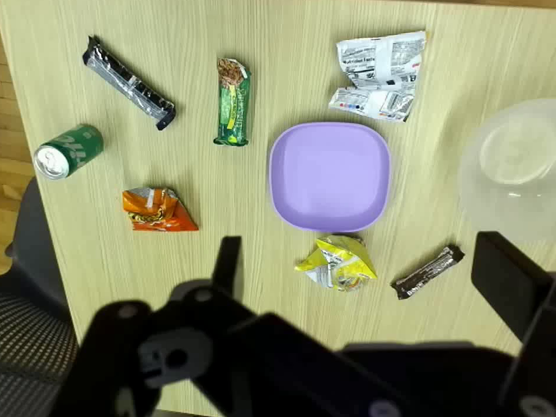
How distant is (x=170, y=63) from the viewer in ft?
2.07

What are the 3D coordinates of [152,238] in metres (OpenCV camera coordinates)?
(-0.231, 0.054, 0.789)

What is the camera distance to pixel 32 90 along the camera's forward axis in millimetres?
678

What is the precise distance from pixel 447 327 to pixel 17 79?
85.2 cm

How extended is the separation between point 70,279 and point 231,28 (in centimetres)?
59.2

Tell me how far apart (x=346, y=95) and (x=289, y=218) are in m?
0.22

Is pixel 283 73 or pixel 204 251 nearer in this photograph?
pixel 283 73

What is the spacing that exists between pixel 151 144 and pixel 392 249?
1.449ft

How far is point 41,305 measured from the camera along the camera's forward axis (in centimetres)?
123.7

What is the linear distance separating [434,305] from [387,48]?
0.47 m

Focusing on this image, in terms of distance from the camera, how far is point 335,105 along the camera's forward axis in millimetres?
601

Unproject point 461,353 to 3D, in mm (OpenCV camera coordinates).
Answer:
(39, 31, 93)

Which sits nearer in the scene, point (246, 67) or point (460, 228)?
point (246, 67)

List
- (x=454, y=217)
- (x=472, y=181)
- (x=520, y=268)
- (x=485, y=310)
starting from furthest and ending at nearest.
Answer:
(x=485, y=310)
(x=454, y=217)
(x=472, y=181)
(x=520, y=268)

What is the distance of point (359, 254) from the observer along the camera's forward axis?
672 millimetres

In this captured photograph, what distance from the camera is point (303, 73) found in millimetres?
614

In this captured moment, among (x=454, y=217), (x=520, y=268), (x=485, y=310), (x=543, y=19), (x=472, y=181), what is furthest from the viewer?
(x=485, y=310)

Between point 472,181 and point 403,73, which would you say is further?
point 472,181

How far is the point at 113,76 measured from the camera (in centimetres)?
62.8

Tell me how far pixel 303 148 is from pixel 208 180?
0.561 feet

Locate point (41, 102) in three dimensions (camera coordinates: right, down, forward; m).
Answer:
(-0.379, -0.170, 0.686)

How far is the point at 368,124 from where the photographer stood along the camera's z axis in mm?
640

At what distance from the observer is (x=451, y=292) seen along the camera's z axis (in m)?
0.77
